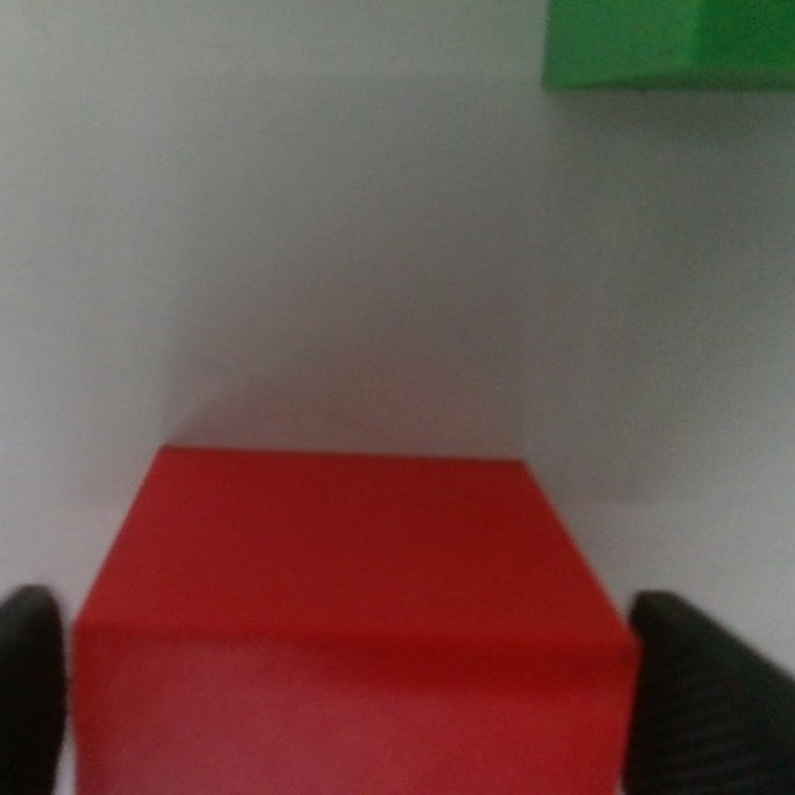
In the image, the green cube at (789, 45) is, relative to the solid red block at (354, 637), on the right.
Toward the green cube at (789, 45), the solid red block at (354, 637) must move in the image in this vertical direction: up.
